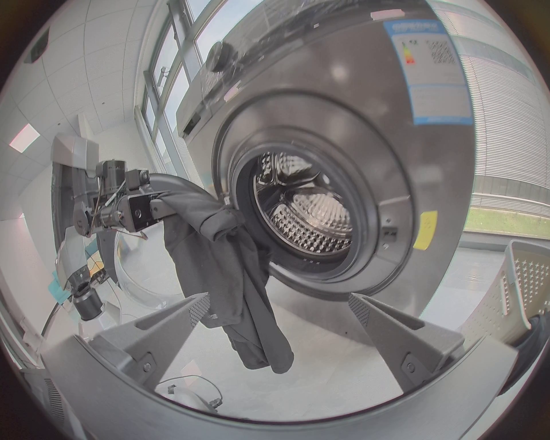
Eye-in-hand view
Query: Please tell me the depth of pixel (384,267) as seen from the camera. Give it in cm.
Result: Pixel (384,267) is at a depth of 20.2 cm.
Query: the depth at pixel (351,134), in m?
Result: Pixel (351,134) appears at a camera distance of 0.145 m.
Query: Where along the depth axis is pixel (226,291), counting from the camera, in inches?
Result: Pixel (226,291) appears at a camera distance of 7.8 in.
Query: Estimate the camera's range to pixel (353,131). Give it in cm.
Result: Looking through the camera, pixel (353,131) is about 14.1 cm away.
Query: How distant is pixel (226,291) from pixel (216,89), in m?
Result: As the crow flies, pixel (216,89) to pixel (226,291) is 0.340 m.
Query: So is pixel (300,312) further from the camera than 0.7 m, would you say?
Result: Nope.
